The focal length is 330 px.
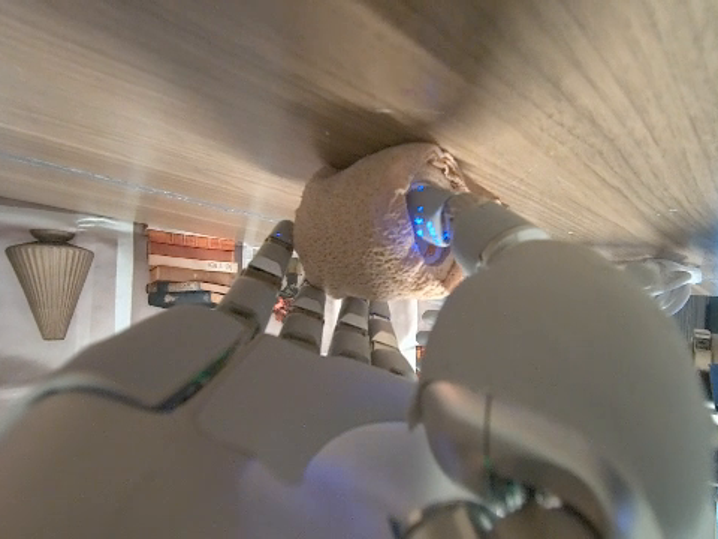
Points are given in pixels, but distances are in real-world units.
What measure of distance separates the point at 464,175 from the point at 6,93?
7.78 inches

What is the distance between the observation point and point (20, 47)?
11.6 cm

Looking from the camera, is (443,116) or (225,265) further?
(225,265)

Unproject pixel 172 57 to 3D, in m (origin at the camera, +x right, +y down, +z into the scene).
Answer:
(-0.056, -0.059, 0.108)

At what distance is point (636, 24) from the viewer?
68 millimetres

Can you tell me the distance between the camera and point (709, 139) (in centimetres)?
10.2

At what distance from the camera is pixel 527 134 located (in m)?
0.12

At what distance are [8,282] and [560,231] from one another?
1.998 feet

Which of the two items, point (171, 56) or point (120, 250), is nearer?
point (171, 56)

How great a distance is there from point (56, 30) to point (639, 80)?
16.2cm

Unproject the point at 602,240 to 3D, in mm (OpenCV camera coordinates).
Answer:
(193, -21, 250)

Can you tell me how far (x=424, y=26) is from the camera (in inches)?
3.11

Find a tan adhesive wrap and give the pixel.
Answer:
(371, 225)

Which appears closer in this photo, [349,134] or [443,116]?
[443,116]

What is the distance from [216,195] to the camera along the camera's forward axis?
279 millimetres

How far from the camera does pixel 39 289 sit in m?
0.45

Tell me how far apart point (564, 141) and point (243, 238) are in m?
0.49

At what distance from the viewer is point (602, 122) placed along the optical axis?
10.3 cm
